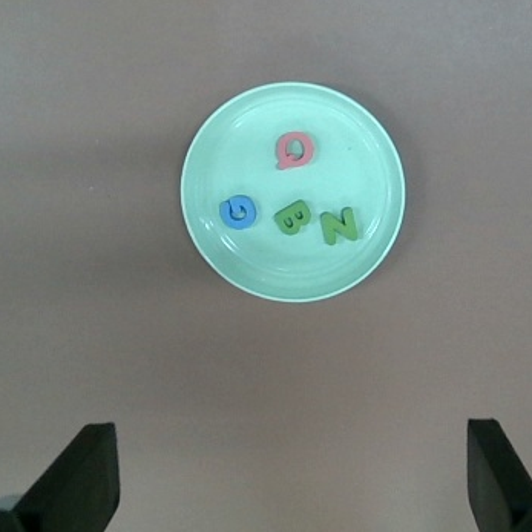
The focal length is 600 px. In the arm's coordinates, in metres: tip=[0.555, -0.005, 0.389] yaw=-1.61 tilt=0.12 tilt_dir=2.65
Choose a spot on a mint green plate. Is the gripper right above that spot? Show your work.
Mint green plate: at (353, 170)
Spot straight below the gripper: (338, 185)
Gap right in the image: about 0.013 m
Gap up in the image: about 0.014 m
Image right, in the arm's axes = (cos(yaw), sin(yaw)) = (cos(-1.61), sin(-1.61)) = (-0.039, -0.999)
Image up, in the arm's axes = (-sin(yaw), cos(yaw)) = (0.999, -0.039)
Move = gap right * image right + gap up * image up = 0.013 * (-0.039, -0.999) + 0.014 * (0.999, -0.039) = (0.013, -0.014) m
Target = tip + move = (0.555, -0.005) + (0.013, -0.014) = (0.568, -0.019) m
Length of the move = sqrt(0.013^2 + (-0.014)^2) = 0.019 m
Lined up (within 0.02 m)? 0.019 < 0.02, so yes
